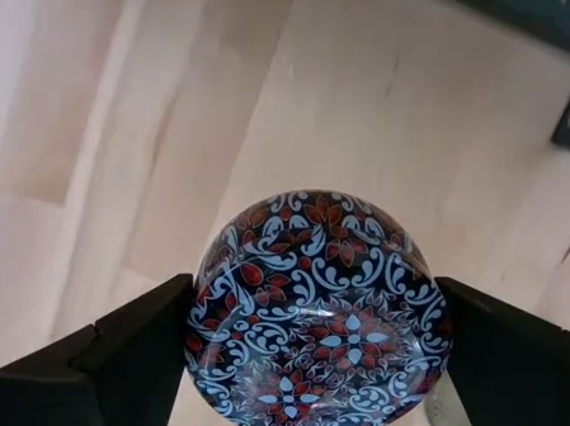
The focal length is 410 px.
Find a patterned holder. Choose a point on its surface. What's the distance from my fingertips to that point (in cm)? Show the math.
Where the fingertips would meet: at (312, 294), depth ≈ 11.0 cm
Patterned holder: at (319, 334), depth ≈ 9.0 cm
Ahead = object depth - fingertip depth = 9.0 - 11.0 = -2.0 cm
Right of the fingertips ≈ 0.0 cm
Down from the fingertips ≈ 0.5 cm
Total distance = √(ahead² + right² + down²) = √((-2.0)² + 0.0² + 0.5²) = 2.1 cm
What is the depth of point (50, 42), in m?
0.247
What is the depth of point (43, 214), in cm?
26.6
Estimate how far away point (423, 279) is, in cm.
8.8
